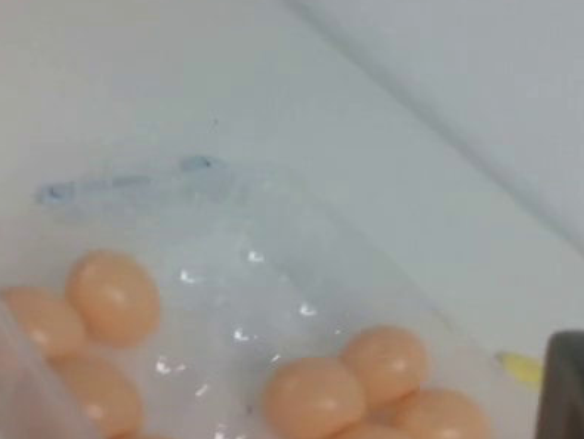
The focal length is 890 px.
(1) What's the distance from my viewpoint to pixel (388, 407)?
Solution: That's 47.6 cm.
(2) So is pixel (478, 328) further from the camera than 100 cm, would you say? True or false?
Solution: False
(3) Who's farther from the camera here, pixel (166, 114) or pixel (247, 422)?
Solution: Pixel (166, 114) is farther.
(4) I want to know how far pixel (317, 414) is from the camera.
Solution: Looks like 44.3 cm.
(5) Is the camera more than 60 cm away from pixel (450, 49)? True or false?
Solution: True
(6) Camera distance of pixel (355, 299)?
Solution: Close to 56.4 cm.
